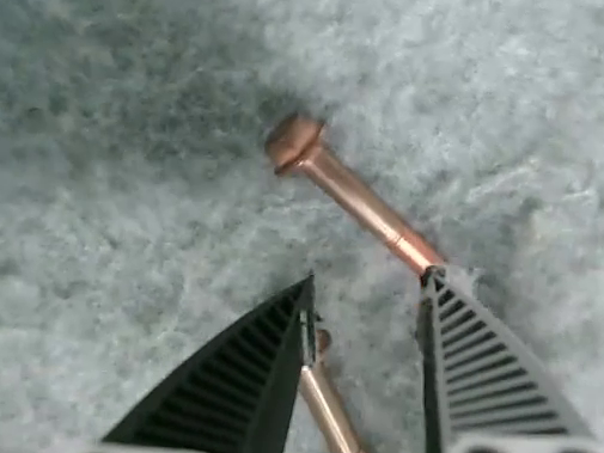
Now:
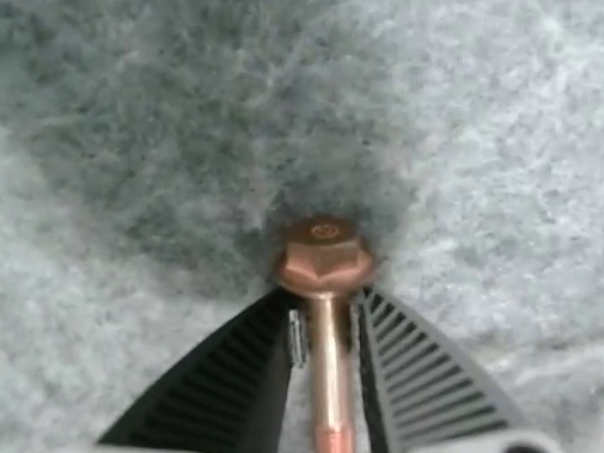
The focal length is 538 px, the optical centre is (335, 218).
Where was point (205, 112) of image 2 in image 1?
[235, 12]
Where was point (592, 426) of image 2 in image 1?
[529, 235]
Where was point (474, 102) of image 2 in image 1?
out of view
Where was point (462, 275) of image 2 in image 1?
[419, 122]
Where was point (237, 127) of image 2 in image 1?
[257, 21]
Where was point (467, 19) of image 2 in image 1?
out of view
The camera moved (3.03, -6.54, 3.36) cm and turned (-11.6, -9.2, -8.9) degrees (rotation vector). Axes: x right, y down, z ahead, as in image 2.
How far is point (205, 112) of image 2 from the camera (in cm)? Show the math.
Same point in image 1: (235, 12)
Lens distortion: small
Without the rotation = (235, 12) rotated by (11.6, 9.2, 8.9) degrees = (361, -129)
Disparity in y = -129 - 112 = -241 px
Pixels from centre = -129 - 218 = -347 px
Depth = (focal length × move down - pixels from centre × move ahead) / disparity = (538 × (-6.54) - (-347) × 3.36) / (-241) = (-3518.52 - (-1165.92)) / (-241) = -2352.6 / (-241) = 9.8 cm
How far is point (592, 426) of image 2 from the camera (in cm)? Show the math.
Same point in image 1: (529, 235)
Lens distortion: small
Without the rotation = (529, 235) rotated by (11.6, 9.2, 8.9) degrees = (639, 162)
Disparity in y = 162 - 426 = -264 px
Pixels from centre = 162 - 218 = -56 px
Depth = (focal length × move down - pixels from centre × move ahead) / disparity = (538 × (-6.54) - (-56) × 3.36) / (-264) = (-3518.52 - (-188.16)) / (-264) = -3330.36 / (-264) = 12.6 cm
